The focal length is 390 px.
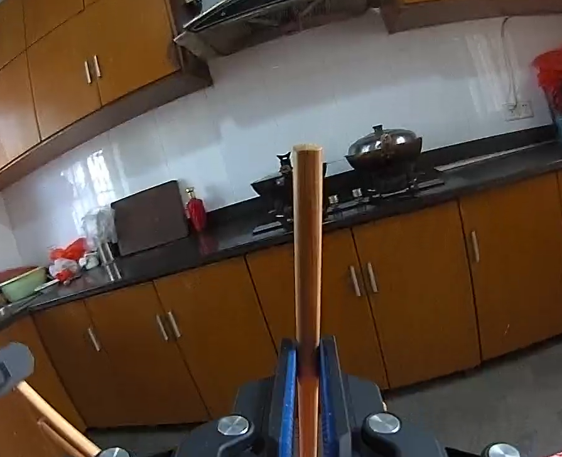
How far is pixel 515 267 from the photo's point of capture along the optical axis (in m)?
1.21

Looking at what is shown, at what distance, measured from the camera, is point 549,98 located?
1.50 meters

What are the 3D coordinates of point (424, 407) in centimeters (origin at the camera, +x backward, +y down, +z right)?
(-125.9, 65.8, 52.6)

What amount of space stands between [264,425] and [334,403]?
0.02 metres

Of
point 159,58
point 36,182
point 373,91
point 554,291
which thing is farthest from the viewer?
point 36,182

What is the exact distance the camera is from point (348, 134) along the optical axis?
1.75 m

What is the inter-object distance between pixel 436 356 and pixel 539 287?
0.48 m

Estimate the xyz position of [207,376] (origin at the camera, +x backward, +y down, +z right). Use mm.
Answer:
(-1449, 582, -299)

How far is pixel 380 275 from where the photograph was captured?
128.0 cm

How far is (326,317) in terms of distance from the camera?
133.9 centimetres

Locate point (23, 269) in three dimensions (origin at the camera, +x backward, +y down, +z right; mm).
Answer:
(-1869, 208, -1488)

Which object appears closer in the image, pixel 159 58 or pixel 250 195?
pixel 159 58

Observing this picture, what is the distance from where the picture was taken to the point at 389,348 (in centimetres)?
133.6

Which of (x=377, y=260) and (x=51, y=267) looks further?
(x=51, y=267)

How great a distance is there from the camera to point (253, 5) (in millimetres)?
1289

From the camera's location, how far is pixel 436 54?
1619 mm

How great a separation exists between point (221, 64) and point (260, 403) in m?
1.91

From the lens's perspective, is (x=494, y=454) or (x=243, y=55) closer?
(x=494, y=454)

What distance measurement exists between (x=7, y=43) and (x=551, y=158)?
260.7cm

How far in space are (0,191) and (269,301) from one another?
80.96 inches

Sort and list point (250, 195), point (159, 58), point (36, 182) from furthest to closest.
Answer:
point (36, 182) → point (250, 195) → point (159, 58)

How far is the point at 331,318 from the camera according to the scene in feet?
4.39

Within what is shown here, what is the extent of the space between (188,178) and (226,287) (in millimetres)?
762
